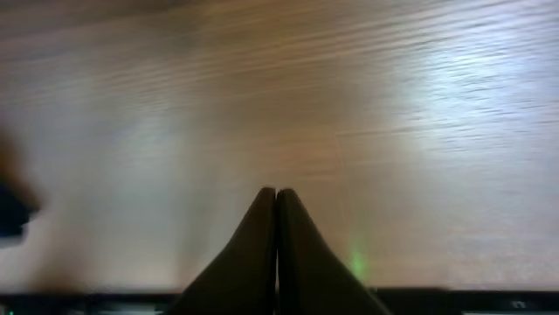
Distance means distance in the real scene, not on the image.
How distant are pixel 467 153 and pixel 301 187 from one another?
3.64 inches

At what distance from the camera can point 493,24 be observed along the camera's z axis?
0.328 feet

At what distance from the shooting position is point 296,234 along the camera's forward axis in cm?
6.8

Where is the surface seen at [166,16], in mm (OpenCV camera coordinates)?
(-41, -52, 105)

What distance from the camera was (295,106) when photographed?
5.20 inches

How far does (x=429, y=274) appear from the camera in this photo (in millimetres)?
270

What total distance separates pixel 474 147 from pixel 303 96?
9.4 centimetres

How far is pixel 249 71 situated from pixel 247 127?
0.03 m

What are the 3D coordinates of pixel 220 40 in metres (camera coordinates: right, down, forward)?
(-0.022, -0.045, 0.111)

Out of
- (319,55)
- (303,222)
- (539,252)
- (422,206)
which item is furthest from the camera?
(539,252)

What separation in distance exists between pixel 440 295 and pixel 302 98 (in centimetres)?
30.0

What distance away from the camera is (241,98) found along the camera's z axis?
0.13 m

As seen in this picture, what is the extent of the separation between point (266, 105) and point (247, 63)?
0.02 meters

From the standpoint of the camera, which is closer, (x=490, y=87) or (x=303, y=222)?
(x=303, y=222)

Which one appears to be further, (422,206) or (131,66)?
(422,206)

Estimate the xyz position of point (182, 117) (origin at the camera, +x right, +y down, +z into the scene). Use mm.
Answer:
(-47, -19, 142)

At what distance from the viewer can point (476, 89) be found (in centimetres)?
11.9

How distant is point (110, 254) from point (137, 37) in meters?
0.25

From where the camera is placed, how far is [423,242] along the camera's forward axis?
223mm

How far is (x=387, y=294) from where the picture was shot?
31.7cm

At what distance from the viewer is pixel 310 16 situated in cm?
10.2

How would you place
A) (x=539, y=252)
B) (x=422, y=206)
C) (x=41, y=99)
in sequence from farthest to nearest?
(x=539, y=252) → (x=422, y=206) → (x=41, y=99)

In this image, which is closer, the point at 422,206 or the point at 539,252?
the point at 422,206
